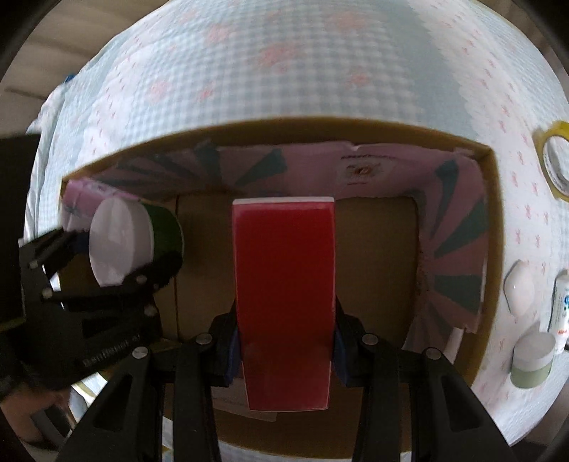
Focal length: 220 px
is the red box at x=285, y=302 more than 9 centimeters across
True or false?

false

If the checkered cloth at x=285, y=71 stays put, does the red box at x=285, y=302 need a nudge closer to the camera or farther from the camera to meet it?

farther

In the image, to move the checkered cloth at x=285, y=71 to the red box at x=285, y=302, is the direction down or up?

down

